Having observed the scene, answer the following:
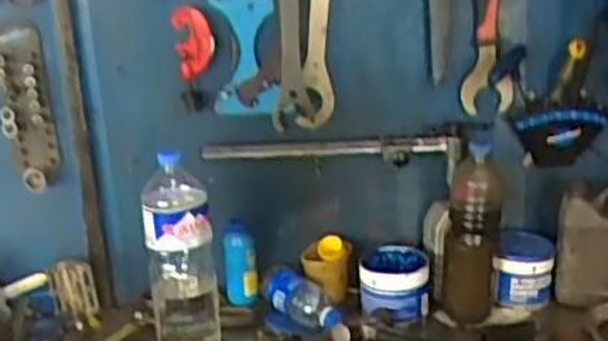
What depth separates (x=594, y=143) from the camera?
120.3cm

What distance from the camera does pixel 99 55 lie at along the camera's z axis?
1185mm

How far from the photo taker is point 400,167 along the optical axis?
1208 mm

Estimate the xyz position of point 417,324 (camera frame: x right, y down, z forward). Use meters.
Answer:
(0.166, 0.225, 1.193)

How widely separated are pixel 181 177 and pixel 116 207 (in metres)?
0.24

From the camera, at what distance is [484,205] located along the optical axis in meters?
1.16

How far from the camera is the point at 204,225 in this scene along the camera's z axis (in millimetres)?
1095

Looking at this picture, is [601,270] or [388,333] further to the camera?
[601,270]

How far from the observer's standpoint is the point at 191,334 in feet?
3.90

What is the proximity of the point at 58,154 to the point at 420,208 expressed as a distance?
563 mm

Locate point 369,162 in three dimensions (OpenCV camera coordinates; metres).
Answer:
(0.098, -0.013, 1.225)

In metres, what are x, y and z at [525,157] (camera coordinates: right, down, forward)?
(0.346, -0.020, 1.290)

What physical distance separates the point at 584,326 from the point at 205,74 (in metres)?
0.66

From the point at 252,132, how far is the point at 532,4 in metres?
0.44

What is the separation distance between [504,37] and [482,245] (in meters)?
0.30

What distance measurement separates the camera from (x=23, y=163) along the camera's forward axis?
1.22 meters

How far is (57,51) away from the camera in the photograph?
3.887 feet

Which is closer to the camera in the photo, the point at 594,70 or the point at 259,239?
the point at 594,70

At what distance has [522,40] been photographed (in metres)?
1.17

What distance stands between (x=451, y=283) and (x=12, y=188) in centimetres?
68.6
